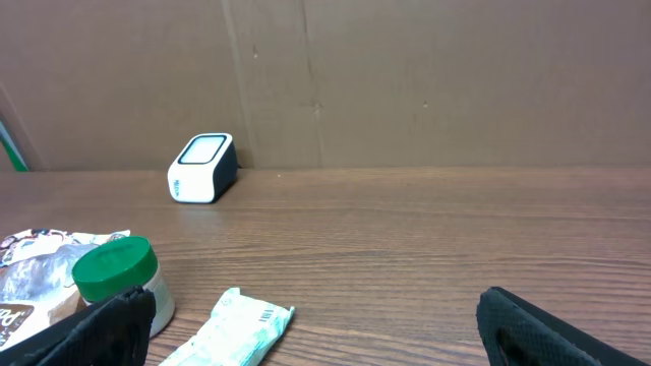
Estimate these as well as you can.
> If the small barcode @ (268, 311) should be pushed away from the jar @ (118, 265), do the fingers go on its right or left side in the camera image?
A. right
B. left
B
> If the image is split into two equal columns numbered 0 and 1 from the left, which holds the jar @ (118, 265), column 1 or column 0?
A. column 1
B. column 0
B
